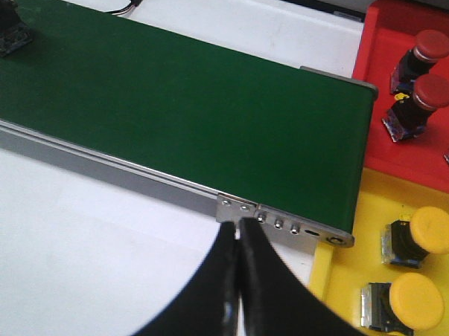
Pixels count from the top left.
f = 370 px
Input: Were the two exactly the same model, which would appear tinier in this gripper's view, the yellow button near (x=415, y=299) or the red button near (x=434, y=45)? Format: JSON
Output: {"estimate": "the red button"}
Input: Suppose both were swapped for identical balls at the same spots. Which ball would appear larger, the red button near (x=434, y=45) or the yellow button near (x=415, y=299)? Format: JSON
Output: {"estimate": "the yellow button"}
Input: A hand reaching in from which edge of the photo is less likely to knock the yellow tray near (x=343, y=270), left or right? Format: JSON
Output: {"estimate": "left"}
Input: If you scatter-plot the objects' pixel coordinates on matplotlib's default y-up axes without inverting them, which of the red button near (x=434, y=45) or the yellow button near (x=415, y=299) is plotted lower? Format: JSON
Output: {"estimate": "the red button"}
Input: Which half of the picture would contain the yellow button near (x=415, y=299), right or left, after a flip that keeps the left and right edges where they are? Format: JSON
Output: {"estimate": "right"}
